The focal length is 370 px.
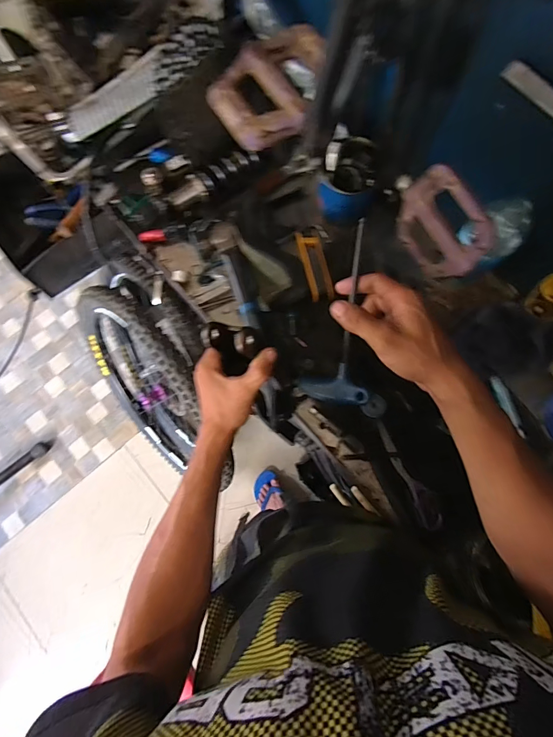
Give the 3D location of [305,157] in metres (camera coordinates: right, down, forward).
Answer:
(0.055, -0.398, 0.702)

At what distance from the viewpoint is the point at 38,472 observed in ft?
4.55

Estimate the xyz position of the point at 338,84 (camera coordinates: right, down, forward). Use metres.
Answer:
(0.046, -0.208, 0.272)

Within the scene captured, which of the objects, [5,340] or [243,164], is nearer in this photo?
[243,164]

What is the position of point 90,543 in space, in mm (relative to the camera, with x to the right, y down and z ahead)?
(-667, 627, 1335)

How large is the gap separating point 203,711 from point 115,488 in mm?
1306

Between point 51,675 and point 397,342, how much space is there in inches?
62.77

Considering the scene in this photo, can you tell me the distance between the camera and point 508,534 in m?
0.35

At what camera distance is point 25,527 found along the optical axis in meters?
1.34

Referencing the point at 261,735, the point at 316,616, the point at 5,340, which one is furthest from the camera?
the point at 5,340

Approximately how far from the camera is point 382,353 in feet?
1.15

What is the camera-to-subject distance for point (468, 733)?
17.9cm

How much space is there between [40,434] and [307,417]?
1.29 meters

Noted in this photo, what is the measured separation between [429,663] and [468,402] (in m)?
0.20

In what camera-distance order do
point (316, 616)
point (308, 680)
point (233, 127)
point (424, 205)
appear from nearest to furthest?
point (308, 680), point (316, 616), point (233, 127), point (424, 205)

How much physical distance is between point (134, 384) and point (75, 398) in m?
0.26

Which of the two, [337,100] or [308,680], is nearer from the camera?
[308,680]

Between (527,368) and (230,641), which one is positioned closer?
(230,641)

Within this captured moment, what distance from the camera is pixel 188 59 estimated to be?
54.5 centimetres

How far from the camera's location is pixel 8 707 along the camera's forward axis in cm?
119.3

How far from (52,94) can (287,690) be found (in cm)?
71.1

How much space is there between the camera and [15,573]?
4.286 feet

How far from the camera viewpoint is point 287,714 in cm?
19.7
